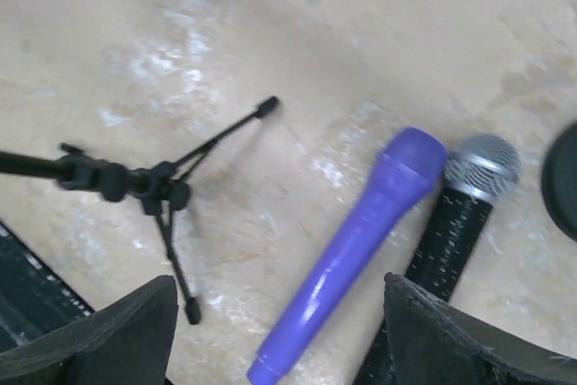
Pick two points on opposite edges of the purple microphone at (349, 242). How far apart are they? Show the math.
True size ≈ 23.0 cm
Edges: (247, 372), (433, 137)
Size in pixels = sqrt((433 - 247)^2 + (372 - 137)^2) = 300 px
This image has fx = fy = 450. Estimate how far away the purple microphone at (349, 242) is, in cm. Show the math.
Distance from the camera = focal length * true size / size in pixels = 450 * 23.0 / 300 = 34.5 cm
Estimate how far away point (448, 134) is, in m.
0.36
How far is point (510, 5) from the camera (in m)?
0.36
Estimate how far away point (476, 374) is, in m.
0.07
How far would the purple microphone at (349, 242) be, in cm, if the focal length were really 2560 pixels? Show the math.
Distance from the camera = focal length * true size / size in pixels = 2560 * 23.0 / 300 = 196.3 cm
